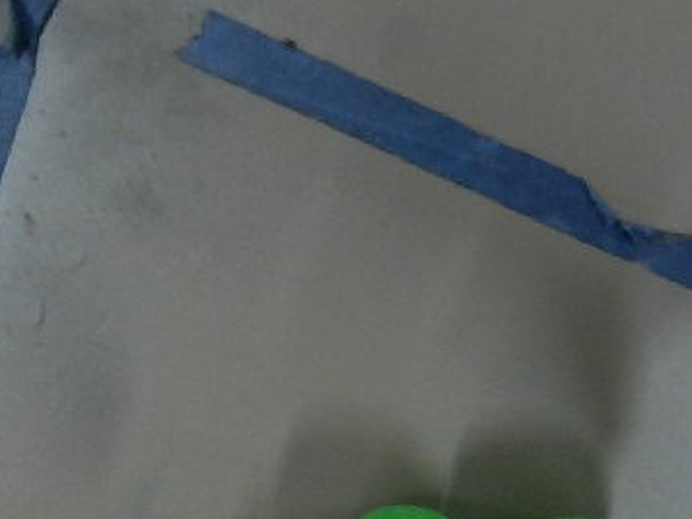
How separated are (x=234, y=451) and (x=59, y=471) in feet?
0.115

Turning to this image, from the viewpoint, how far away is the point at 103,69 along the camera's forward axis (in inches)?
6.34

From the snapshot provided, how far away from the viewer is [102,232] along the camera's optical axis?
0.549ft

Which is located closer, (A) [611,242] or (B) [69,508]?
(A) [611,242]

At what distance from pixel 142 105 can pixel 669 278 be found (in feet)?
0.322

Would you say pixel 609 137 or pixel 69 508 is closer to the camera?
pixel 609 137

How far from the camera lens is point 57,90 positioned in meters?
0.163

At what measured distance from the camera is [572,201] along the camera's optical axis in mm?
157

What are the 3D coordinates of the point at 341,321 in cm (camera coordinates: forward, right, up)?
(16.6, -0.1, -1.1)

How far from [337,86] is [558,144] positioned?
0.040 m

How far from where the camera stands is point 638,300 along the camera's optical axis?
0.160 meters

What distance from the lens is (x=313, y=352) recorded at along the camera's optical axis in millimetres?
168

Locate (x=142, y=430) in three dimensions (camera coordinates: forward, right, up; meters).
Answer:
(0.175, -0.039, -0.033)

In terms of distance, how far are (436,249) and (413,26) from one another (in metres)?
0.039

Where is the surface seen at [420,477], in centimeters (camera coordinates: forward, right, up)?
(17.1, 1.4, -4.2)

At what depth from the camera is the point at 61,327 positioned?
0.172 m

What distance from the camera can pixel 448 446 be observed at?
169mm

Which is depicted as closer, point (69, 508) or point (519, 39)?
point (519, 39)

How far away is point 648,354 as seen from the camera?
16.1cm

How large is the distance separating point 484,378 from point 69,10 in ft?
0.322
